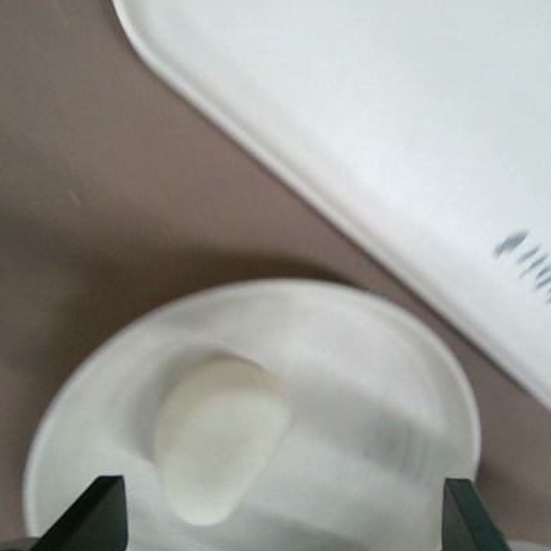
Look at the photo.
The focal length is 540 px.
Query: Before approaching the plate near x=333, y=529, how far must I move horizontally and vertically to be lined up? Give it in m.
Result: right 0.018; down 0.060
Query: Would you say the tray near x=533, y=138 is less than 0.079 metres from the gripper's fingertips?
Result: no
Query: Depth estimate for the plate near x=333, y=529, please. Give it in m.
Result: 0.272
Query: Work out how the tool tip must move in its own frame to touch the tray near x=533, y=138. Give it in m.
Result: right 0.099; up 0.126; forward 0.067
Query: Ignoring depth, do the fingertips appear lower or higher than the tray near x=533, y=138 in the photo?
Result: lower
